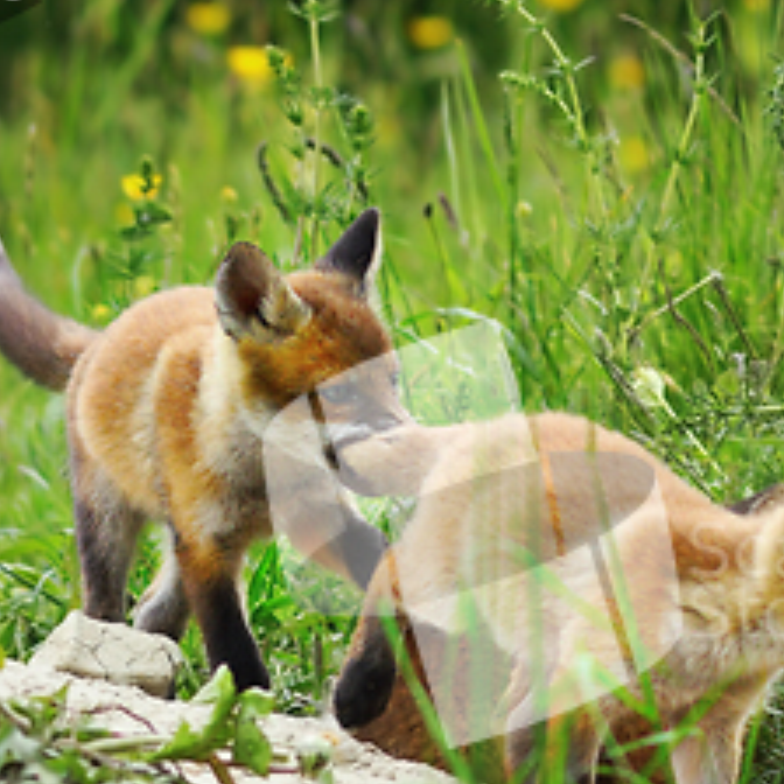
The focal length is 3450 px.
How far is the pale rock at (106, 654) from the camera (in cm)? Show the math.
Opposite edges: (47, 635), (179, 669)
Real size ≈ 32.1 cm
Size in pixels = sqrt((179 - 47)^2 + (669 - 635)^2) = 136 px
Distance = focal length * real size / size in pixels = 3450 * 32.1 / 136 = 814.3 cm
